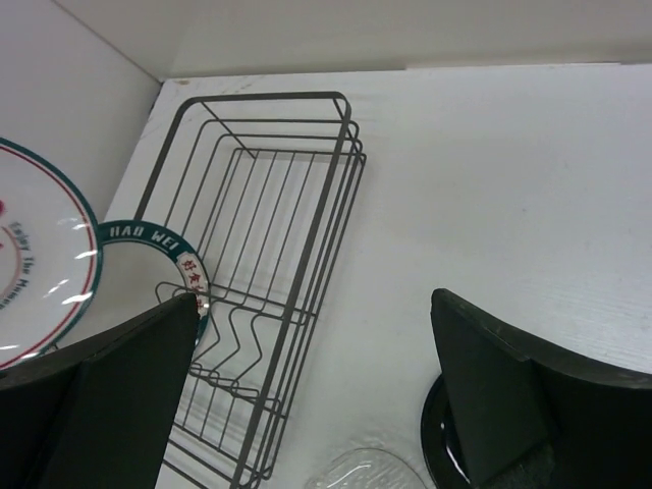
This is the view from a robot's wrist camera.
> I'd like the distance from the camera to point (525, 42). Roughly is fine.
Approx. 41cm
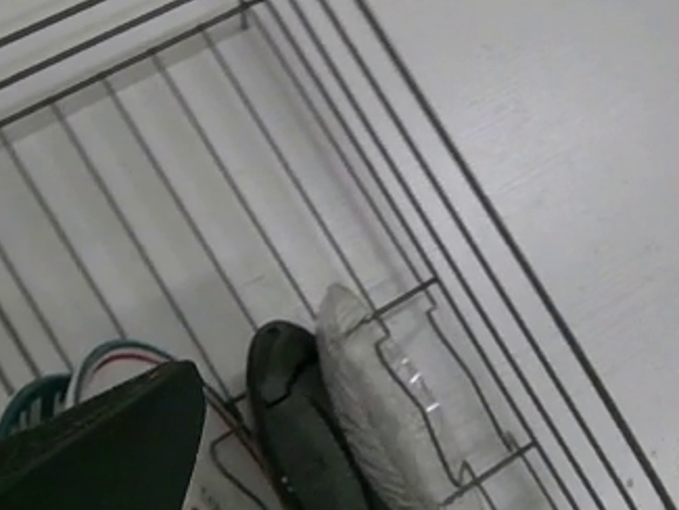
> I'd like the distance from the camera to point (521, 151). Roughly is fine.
Approx. 50cm
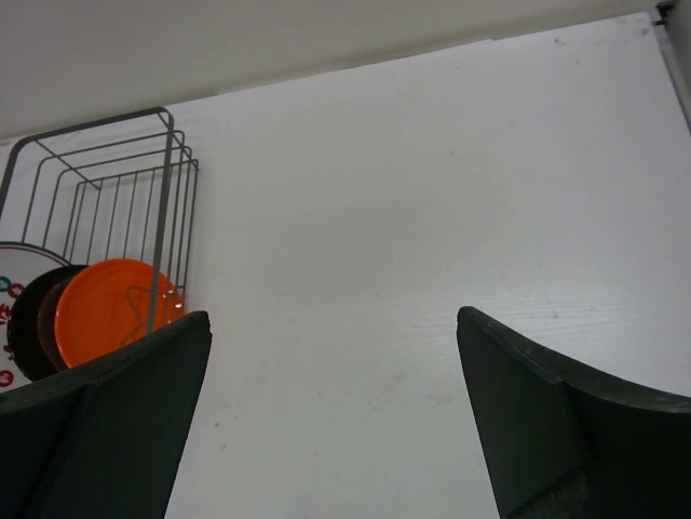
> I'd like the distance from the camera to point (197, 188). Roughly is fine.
Approx. 61cm
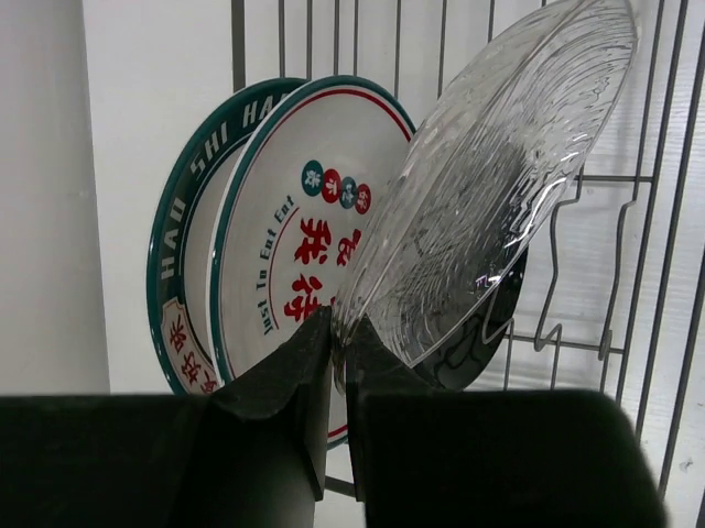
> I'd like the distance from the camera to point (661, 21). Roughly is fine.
Approx. 25cm
